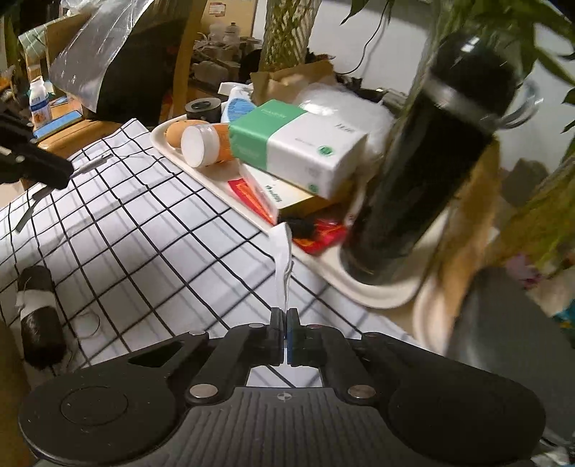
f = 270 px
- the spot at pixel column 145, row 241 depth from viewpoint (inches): 10.0
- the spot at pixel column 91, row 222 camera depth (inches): 10.0
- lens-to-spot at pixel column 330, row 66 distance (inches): 15.3
